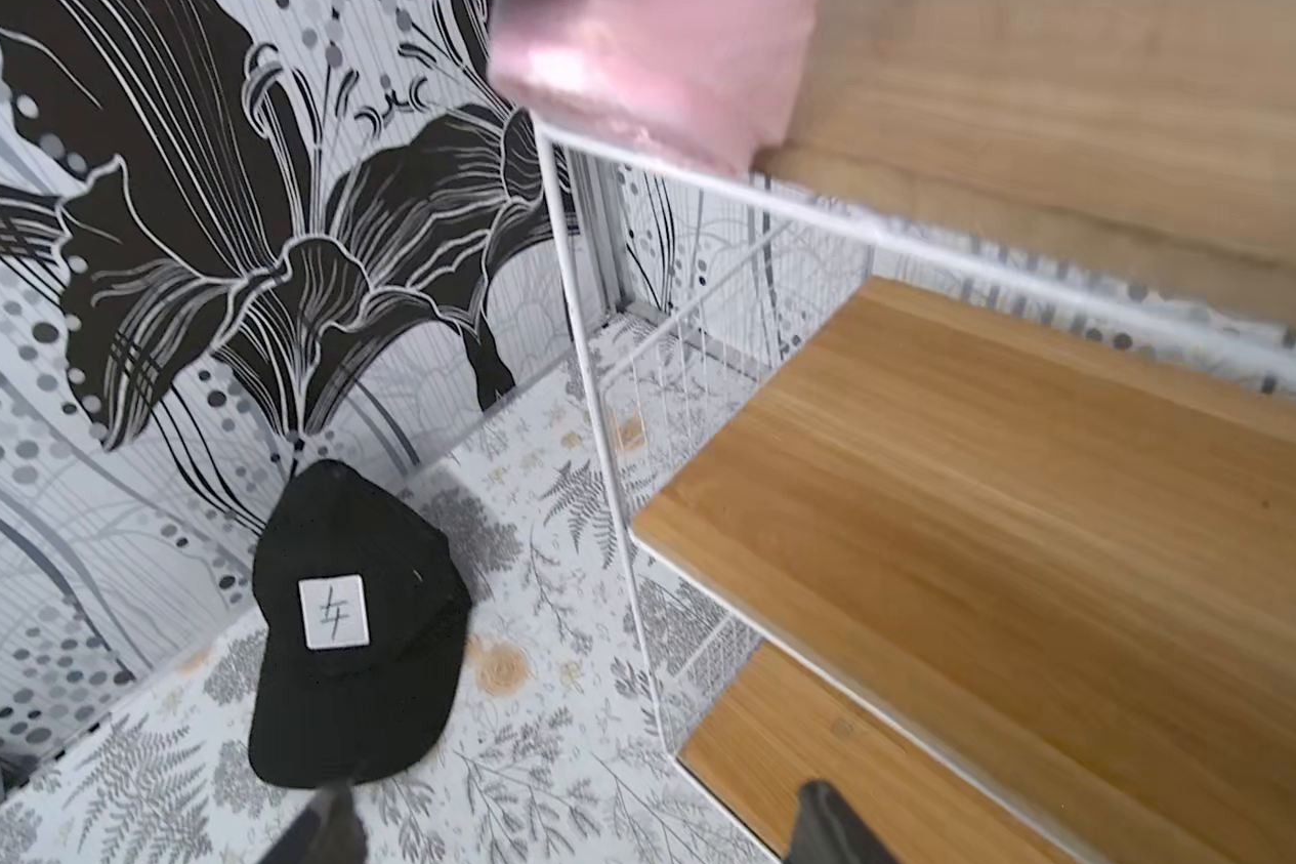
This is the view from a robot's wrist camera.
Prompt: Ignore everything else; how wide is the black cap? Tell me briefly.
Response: I'd say 15.3cm.

